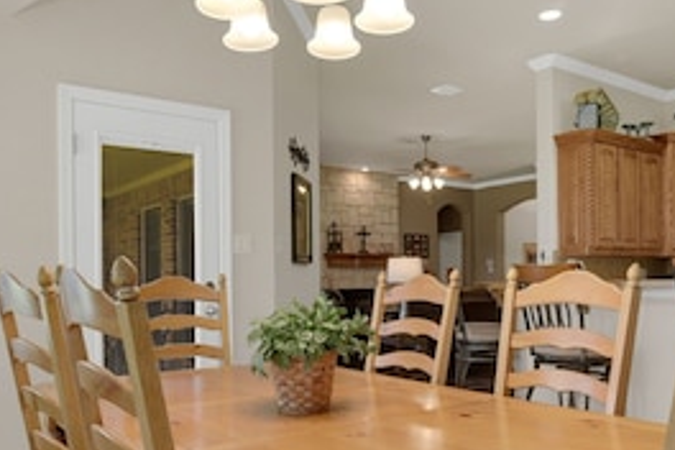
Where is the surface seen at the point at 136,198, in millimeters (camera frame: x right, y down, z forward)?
(-1073, -122, 3678)

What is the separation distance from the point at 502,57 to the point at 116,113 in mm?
3108

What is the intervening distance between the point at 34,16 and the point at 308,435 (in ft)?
9.23

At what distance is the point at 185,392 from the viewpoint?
197 centimetres

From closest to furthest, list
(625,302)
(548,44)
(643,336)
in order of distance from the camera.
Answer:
1. (625,302)
2. (643,336)
3. (548,44)

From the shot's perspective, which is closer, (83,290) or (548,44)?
(83,290)

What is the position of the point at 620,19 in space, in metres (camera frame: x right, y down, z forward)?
(1.87, -1.33, 4.63)

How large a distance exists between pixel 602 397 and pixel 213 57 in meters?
2.95

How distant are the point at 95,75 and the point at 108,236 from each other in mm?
817

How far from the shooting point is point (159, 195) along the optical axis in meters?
3.74

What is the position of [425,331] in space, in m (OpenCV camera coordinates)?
(0.28, 0.35, 2.16)

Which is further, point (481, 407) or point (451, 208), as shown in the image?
point (451, 208)

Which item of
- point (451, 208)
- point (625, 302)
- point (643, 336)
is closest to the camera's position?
point (625, 302)

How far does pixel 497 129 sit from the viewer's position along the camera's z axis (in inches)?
309

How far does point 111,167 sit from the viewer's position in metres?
3.59

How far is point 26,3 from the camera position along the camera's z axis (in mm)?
3270

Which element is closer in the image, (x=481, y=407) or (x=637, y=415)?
(x=481, y=407)

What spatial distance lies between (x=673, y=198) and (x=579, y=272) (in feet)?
14.9

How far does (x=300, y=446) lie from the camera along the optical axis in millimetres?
1337

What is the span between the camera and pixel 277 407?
1.68 m

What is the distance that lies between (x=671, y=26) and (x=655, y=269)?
2.43 m

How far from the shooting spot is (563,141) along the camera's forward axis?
17.6ft

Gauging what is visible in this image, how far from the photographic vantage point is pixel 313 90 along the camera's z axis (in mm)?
4611
